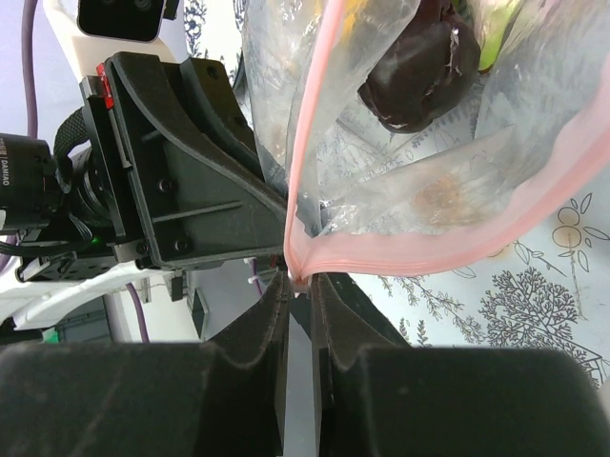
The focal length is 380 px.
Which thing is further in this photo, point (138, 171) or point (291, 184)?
point (138, 171)

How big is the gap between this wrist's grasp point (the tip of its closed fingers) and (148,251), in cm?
8.3

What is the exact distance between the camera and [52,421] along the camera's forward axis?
0.030 meters

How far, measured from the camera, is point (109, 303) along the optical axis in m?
2.476

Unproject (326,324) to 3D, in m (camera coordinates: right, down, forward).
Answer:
(0.005, 0.022, 0.091)

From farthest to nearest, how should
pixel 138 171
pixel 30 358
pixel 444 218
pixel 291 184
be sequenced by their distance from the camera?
1. pixel 444 218
2. pixel 138 171
3. pixel 291 184
4. pixel 30 358

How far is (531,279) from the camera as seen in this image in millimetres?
199

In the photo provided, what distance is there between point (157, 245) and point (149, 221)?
12mm

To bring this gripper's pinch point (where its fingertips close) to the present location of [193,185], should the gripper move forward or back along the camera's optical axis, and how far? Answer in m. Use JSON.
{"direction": "forward", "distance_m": 0.022}

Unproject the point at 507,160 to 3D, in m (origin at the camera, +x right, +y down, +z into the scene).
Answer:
(0.110, -0.039, 0.202)

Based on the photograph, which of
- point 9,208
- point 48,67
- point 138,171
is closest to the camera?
point 138,171

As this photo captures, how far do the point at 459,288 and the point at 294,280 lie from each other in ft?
0.461

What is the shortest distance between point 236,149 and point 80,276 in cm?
21.7

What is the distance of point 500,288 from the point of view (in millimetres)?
216

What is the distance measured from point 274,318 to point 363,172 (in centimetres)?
22.1

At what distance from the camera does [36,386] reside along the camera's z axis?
0.032 meters

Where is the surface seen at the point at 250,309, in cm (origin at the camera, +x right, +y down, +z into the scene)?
(-1.5, 2.1, 10.2)

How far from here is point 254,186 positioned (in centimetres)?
15.1

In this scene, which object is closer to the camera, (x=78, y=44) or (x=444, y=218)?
(x=78, y=44)

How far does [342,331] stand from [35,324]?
1.557 feet

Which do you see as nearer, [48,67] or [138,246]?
[138,246]

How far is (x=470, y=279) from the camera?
0.232m

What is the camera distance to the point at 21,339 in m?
0.427

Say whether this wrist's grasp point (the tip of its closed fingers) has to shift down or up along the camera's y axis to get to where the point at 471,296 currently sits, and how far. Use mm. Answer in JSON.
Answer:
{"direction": "down", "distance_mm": 21}

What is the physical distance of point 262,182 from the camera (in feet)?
0.510

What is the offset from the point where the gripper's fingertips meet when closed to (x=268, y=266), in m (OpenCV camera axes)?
(-0.047, 0.025, 0.346)

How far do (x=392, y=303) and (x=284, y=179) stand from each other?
0.180m
